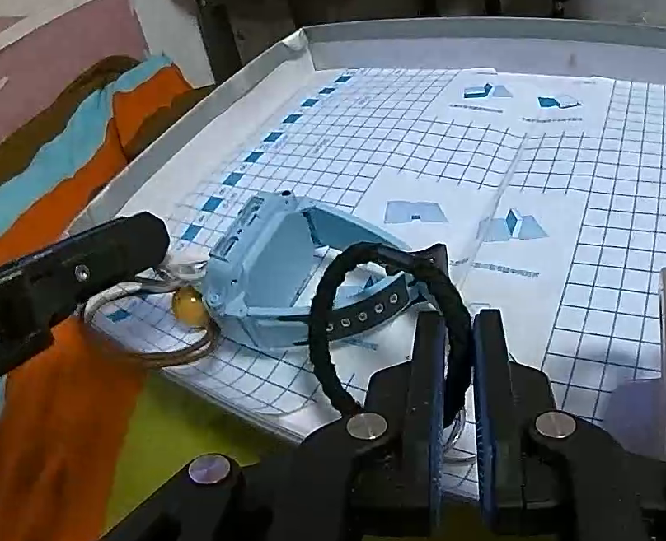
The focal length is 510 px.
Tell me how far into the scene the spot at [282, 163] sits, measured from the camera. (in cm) 26.3 centimeters
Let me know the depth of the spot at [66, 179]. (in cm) 73.0 centimeters
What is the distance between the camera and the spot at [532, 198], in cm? 19.0 centimeters
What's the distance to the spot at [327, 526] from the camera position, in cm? 5.8 centimeters
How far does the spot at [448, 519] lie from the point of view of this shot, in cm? 13.3 centimeters
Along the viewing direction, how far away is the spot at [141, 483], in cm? 18.6 centimeters
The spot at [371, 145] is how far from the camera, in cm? 25.0 centimeters
